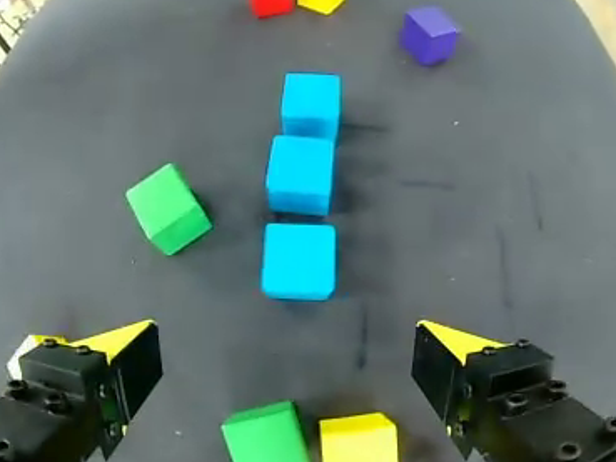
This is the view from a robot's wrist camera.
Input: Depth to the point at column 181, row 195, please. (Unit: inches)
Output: About 6.3 in
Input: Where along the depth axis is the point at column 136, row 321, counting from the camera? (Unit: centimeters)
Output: About 16.9 cm
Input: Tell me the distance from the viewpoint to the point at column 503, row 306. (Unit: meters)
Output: About 0.170 m
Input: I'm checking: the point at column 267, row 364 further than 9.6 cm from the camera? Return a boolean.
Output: True
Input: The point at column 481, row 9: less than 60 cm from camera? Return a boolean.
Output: True
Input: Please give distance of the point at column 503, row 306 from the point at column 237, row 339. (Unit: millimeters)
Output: About 142 mm
